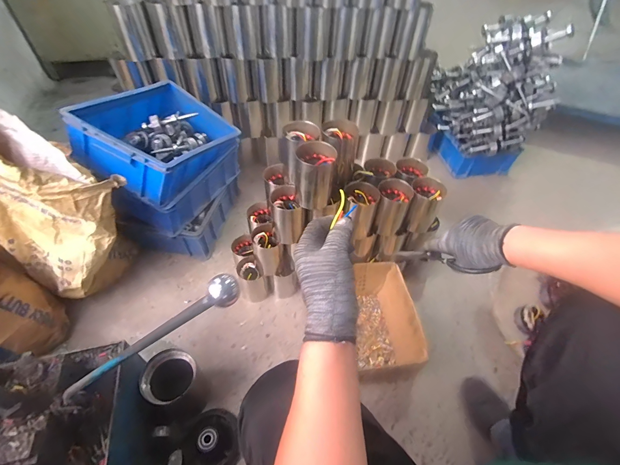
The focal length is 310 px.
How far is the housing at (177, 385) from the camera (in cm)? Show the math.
Endpoints: (156, 354), (187, 419)
Real size: about 17.5 cm
Size in pixels = sqrt((187 - 156)^2 + (419 - 354)^2) = 72 px
Distance from the camera = focal length * real size / size in pixels = 310 * 17.5 / 72 = 75.3 cm
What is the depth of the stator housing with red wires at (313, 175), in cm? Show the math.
Endpoints: (317, 140), (314, 210)
Real size: about 16.6 cm
Size in pixels = sqrt((317 - 314)^2 + (210 - 140)^2) = 70 px
Distance from the camera = focal length * real size / size in pixels = 310 * 16.6 / 70 = 73.5 cm
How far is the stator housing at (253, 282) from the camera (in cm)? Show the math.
Endpoints: (248, 256), (258, 302)
Real size: about 14.8 cm
Size in pixels = sqrt((258 - 248)^2 + (302 - 256)^2) = 47 px
Distance from the camera = focal length * real size / size in pixels = 310 * 14.8 / 47 = 97.6 cm
